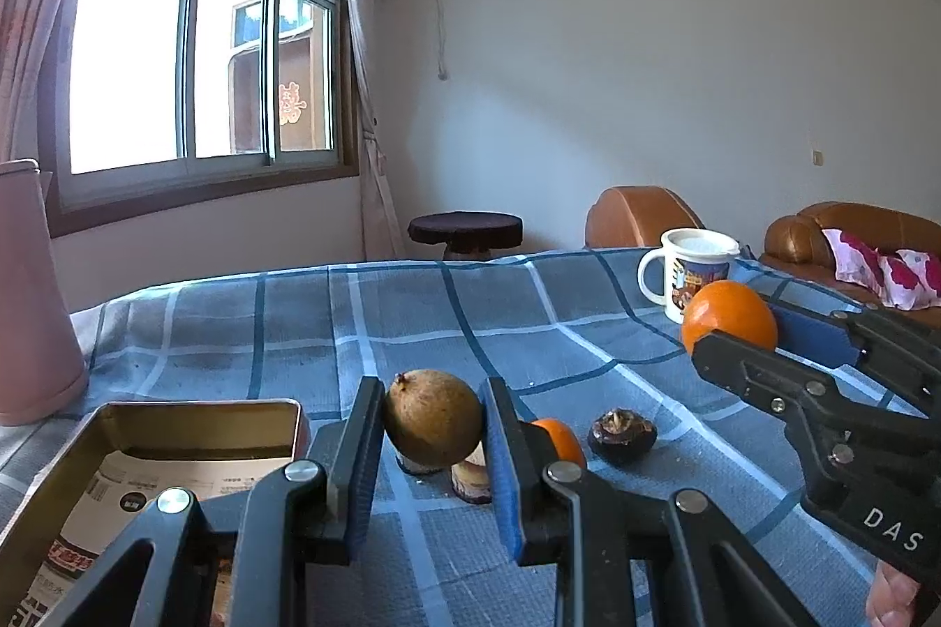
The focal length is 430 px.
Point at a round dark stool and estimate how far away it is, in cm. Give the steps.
Pixel: (471, 236)
Opposite edges: (409, 235), (522, 235)
Span in pixels = 522 - 409 = 113 px
Physical span ~ 59.0 cm
Depth = focal length * physical span / span in pixels = 430 * 59.0 / 113 = 224.5 cm
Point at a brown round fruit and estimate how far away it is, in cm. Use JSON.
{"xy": [432, 416], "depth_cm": 10.3}
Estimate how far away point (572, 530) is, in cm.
6.3
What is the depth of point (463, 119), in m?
2.535
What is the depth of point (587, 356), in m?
0.375
